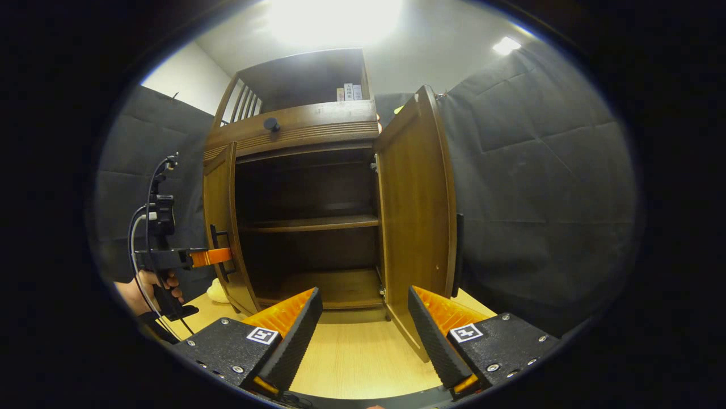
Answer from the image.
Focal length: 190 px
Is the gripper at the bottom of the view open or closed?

The gripper is open.

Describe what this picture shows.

A fisheye view from a gripper shows a brown wooden cabinet with its doors open on a pale wooden floor, with dark cloth hung around it and a hand holding another gripper device at the left.

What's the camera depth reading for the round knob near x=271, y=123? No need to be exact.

15 inches.

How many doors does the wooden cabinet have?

The cabinet has two doors.

